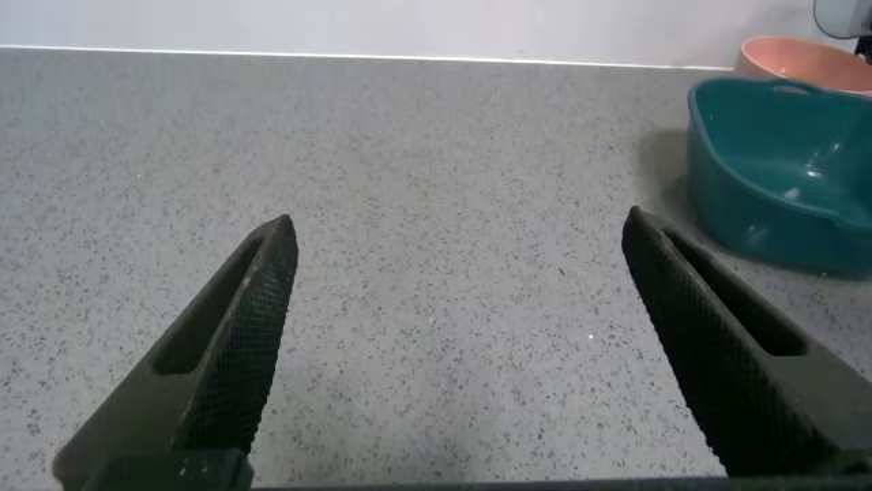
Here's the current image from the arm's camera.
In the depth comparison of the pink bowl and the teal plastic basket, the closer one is the teal plastic basket.
